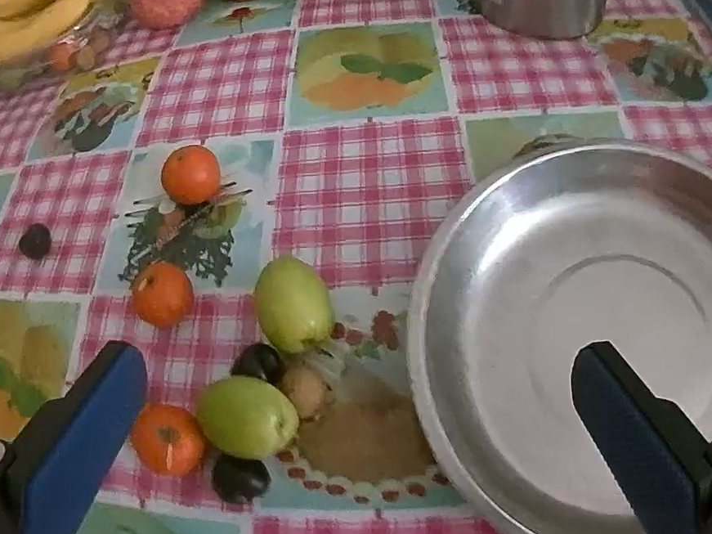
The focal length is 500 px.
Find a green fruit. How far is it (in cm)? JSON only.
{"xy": [293, 305], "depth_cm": 23.8}
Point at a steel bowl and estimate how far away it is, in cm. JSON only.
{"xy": [624, 243], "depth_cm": 26.8}
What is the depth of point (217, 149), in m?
0.355
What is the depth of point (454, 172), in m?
0.314
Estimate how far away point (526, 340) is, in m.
0.245
